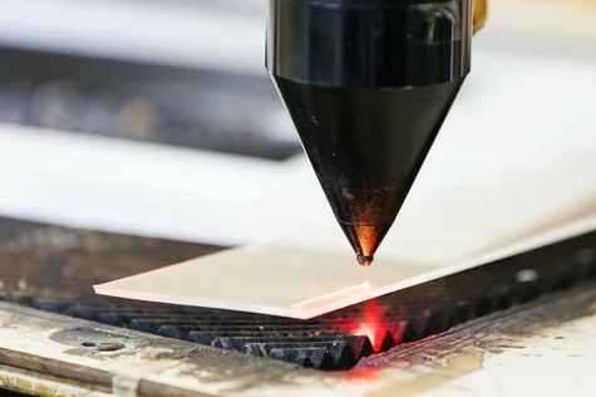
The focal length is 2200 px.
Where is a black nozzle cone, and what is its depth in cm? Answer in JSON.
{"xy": [368, 146], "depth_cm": 31.6}
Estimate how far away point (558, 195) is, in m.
0.420
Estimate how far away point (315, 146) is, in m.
0.320
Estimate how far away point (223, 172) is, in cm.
44.4
